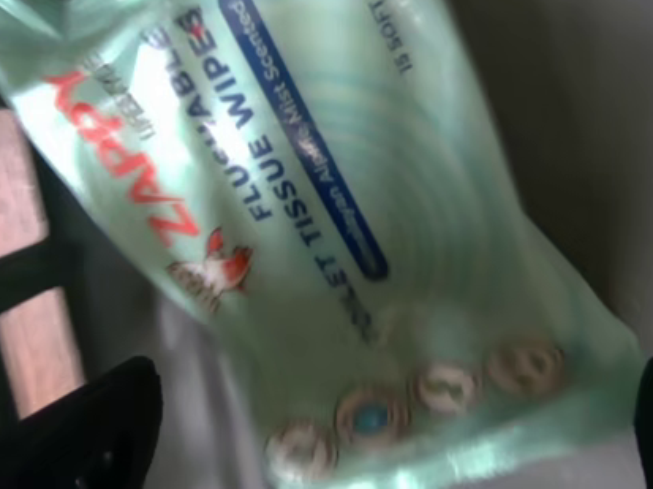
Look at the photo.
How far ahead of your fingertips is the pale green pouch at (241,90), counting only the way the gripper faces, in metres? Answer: About 0.005 m, forward only.
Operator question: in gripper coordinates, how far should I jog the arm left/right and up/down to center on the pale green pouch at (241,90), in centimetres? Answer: You'd move 2.1 cm left and 5.4 cm up.
